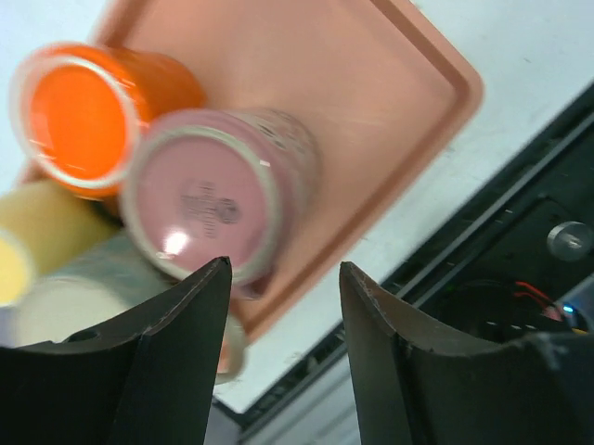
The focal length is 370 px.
How far does the camera sit from the orange mug? I need it in millimetres. If it isn't there, say absent.
Approx. 197 millimeters
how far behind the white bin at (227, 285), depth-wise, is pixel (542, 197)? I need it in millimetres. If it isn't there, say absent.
absent
Between the pink mug at (209, 198) and pixel (161, 133), how far is it? I need it in millimetres. If it isn't there, say absent.
Approx. 35 millimeters
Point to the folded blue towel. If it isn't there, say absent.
absent
Measure how far pixel (492, 159) and the yellow cup at (37, 236) are from each other. I need it in millimetres. If it isn't there, say absent.
Approx. 306 millimeters
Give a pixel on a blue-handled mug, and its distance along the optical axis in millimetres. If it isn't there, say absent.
absent
distance from camera to the salmon tray at (390, 83)? I need it in millimetres. If it isn't there, say absent.
Approx. 247 millimeters
